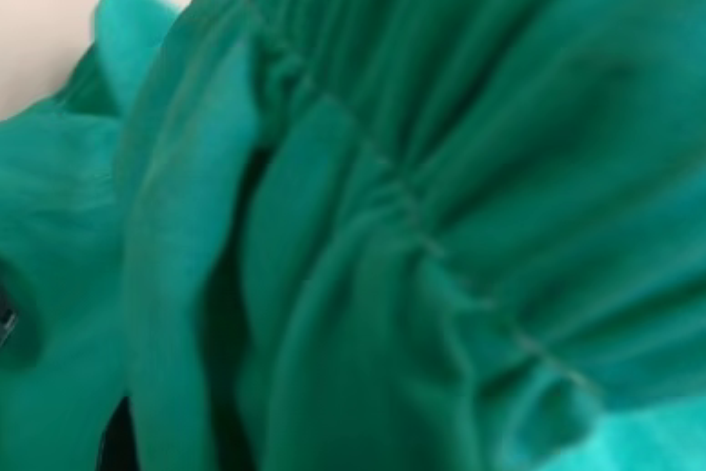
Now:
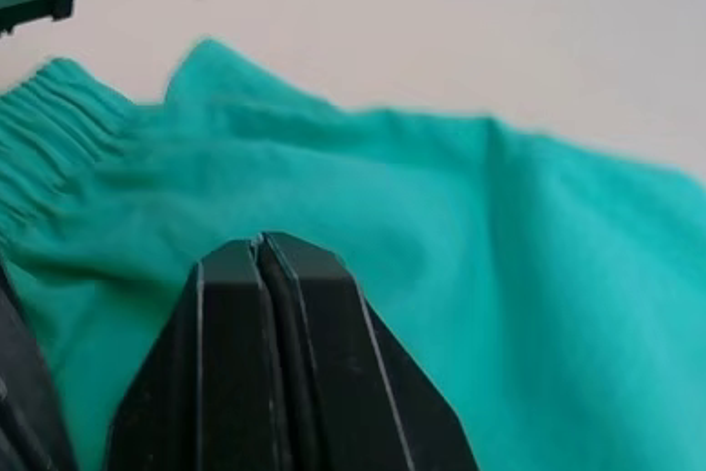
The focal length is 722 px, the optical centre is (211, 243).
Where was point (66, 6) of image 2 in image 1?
moved
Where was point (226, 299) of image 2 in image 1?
on the gripper
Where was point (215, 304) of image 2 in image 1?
on the gripper
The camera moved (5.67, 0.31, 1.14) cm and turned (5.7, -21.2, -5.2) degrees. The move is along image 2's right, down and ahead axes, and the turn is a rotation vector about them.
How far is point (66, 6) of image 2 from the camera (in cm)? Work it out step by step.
In image 1: it moved, so can't triangulate
Depth by eye ≈ 14.3 cm
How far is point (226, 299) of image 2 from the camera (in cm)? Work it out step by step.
In image 1: it moves with the camera, so can't triangulate
Depth by eye ≈ 7.3 cm
